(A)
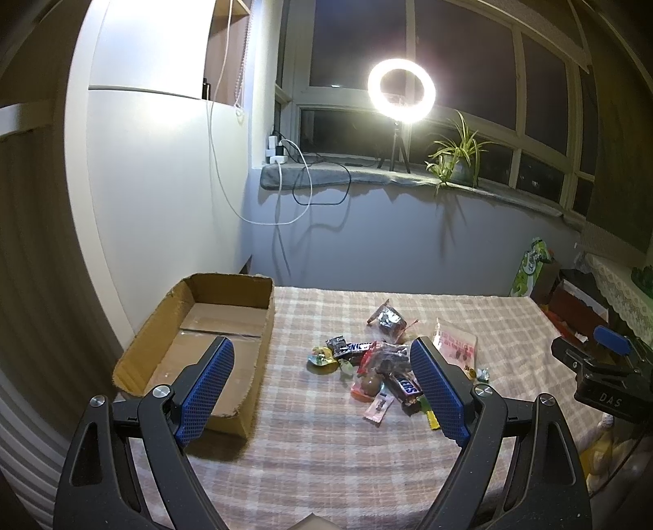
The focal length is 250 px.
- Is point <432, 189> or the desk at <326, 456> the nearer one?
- The desk at <326, 456>.
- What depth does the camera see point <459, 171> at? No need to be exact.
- Approximately 73 centimeters.
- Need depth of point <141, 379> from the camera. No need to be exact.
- Approximately 24 centimeters.
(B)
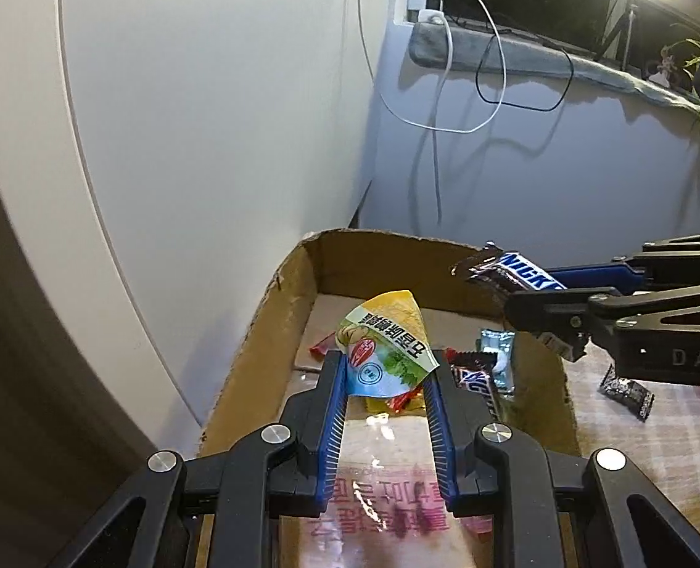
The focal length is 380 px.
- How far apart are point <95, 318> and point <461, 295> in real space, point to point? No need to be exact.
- Approximately 25 centimeters.
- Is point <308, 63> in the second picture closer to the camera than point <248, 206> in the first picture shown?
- Yes.
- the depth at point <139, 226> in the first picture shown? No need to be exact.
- Approximately 31 centimeters.
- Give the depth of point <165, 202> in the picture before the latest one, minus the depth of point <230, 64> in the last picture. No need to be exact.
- 18 centimeters.
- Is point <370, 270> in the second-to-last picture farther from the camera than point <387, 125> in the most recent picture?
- Yes.
